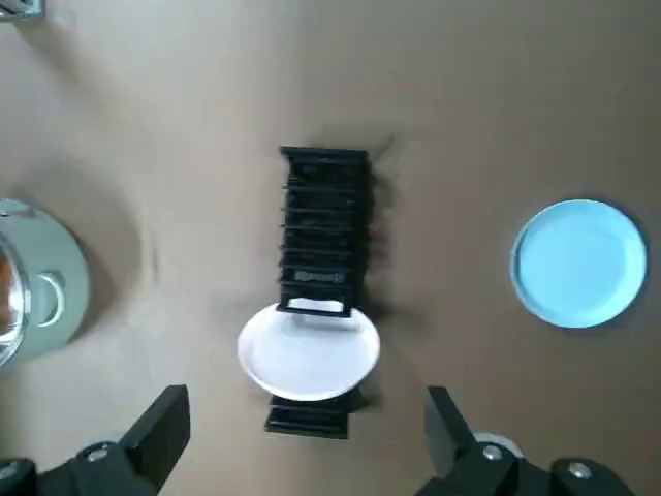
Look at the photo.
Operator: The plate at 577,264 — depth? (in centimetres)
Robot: 58.4 cm
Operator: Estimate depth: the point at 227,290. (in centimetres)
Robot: 63.3 cm
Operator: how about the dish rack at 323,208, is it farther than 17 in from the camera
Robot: Yes
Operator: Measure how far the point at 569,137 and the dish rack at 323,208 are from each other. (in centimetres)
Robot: 37.2 cm
